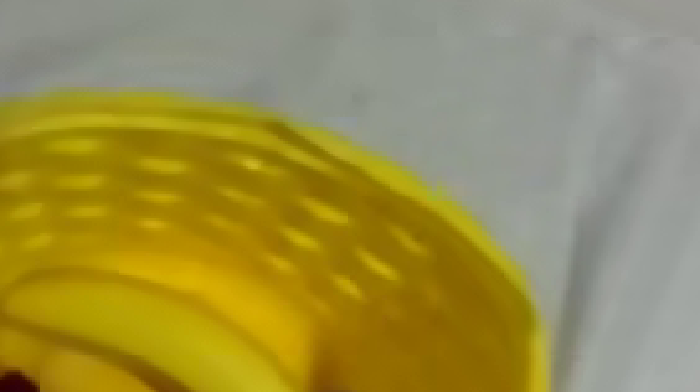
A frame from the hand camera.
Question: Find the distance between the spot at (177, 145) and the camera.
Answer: The spot at (177, 145) sits about 30.4 cm away.

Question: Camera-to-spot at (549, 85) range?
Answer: The camera is 47.5 cm from the spot at (549, 85).

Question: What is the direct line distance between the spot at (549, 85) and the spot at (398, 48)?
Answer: Roughly 8.2 cm in a straight line.

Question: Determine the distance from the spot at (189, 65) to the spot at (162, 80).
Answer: Somewhere around 1.5 cm.

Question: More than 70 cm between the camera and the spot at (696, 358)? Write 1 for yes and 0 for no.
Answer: 0

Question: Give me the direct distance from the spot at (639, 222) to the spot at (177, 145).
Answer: 26.2 cm

